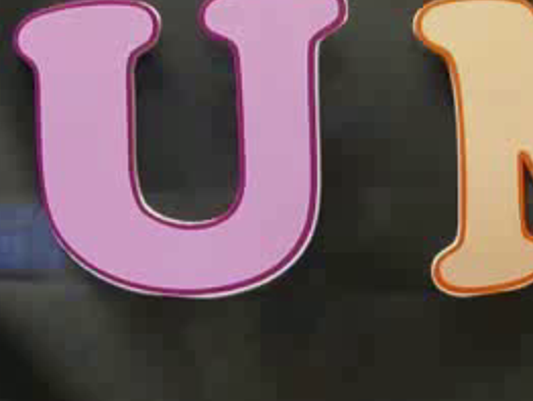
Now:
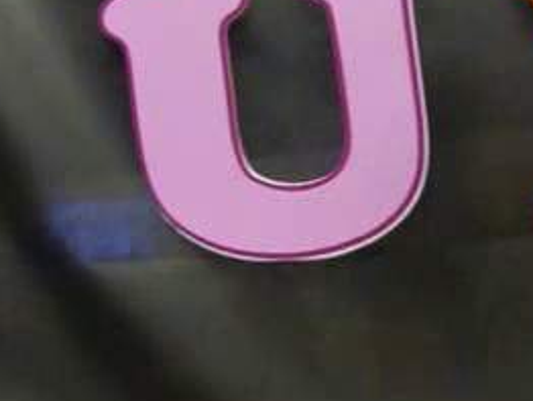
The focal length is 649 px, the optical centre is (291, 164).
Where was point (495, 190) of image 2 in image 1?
[385, 245]
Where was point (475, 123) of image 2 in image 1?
[371, 178]
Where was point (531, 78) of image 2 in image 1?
[433, 137]
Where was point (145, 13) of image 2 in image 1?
[58, 37]
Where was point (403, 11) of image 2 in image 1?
[309, 61]
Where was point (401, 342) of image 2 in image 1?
[280, 383]
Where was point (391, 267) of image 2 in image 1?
[277, 310]
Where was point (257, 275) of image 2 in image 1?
[145, 307]
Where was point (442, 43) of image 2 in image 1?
[346, 96]
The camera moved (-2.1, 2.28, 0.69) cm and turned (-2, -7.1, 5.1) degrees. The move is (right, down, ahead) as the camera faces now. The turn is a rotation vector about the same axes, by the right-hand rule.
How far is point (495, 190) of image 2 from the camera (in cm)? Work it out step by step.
Same point in image 1: (385, 245)
Lens distortion: too large to triangulate
Depth by eye ~ 54.8 cm
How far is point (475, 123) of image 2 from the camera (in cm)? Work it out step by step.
Same point in image 1: (371, 178)
Lens distortion: too large to triangulate
Depth by eye ~ 55.3 cm
